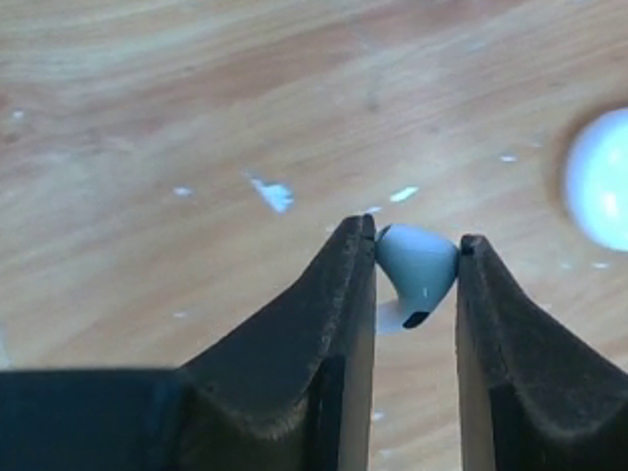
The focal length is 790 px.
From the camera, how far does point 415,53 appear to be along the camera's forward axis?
0.811 feet

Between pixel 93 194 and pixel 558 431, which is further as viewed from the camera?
pixel 93 194

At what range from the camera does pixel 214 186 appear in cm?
25.1

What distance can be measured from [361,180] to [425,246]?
0.12m

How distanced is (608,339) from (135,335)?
16.6cm

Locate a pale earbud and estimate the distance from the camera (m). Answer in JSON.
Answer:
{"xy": [413, 264], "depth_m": 0.132}

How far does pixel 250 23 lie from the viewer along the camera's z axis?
23.9 cm

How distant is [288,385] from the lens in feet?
0.26

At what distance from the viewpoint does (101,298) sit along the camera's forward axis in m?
0.26

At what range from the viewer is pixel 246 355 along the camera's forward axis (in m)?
0.09

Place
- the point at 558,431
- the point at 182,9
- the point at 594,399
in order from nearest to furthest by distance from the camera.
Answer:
1. the point at 558,431
2. the point at 594,399
3. the point at 182,9

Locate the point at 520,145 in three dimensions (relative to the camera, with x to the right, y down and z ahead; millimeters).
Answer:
(70, -30, 260)

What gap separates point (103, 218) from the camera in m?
0.25

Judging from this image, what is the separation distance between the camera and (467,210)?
0.866ft

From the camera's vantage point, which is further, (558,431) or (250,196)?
(250,196)

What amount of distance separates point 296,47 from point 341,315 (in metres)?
0.16

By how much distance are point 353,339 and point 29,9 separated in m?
0.18

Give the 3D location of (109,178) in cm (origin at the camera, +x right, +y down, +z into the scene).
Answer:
(-6.1, -1.8, 24.6)
